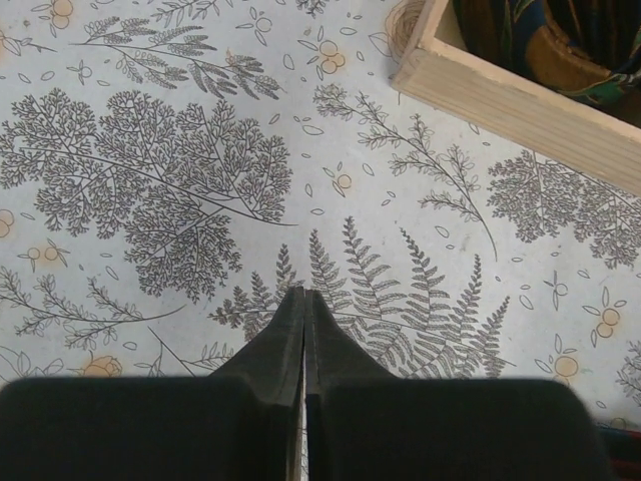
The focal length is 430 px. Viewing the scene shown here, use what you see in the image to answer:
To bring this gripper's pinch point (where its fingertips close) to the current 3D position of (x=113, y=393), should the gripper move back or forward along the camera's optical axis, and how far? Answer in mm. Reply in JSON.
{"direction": "back", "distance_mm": 116}

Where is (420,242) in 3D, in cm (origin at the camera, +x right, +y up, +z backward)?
(5.3, -0.1, -23.0)

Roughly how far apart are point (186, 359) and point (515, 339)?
174 millimetres

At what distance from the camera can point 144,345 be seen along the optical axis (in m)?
0.220

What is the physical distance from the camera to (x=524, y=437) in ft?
0.102

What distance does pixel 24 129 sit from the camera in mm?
221

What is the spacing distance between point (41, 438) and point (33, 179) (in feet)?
0.768

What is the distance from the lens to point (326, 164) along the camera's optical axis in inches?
9.00

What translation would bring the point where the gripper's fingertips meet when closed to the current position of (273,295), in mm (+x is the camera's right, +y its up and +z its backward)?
(-20, -8, -76)

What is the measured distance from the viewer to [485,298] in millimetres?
231

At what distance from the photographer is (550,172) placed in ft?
0.772

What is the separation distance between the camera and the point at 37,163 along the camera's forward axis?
220 millimetres

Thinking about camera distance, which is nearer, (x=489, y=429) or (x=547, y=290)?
(x=489, y=429)

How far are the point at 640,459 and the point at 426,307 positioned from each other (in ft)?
0.450

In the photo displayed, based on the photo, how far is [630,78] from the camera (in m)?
0.163

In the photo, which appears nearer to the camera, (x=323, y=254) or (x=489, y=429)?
(x=489, y=429)

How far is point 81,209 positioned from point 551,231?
250 millimetres

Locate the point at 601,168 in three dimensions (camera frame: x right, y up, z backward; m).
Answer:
(0.144, 0.037, -0.222)

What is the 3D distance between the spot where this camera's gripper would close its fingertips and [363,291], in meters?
0.083

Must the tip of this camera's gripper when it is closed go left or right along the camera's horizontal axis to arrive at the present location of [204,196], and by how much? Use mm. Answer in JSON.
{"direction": "left", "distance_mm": 56}

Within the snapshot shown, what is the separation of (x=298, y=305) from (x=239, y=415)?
0.305 ft

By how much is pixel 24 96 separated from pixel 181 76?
8.3 cm

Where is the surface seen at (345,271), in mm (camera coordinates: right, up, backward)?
(13, -16, -227)

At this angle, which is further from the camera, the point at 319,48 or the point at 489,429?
the point at 319,48

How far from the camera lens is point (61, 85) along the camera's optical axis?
223 millimetres
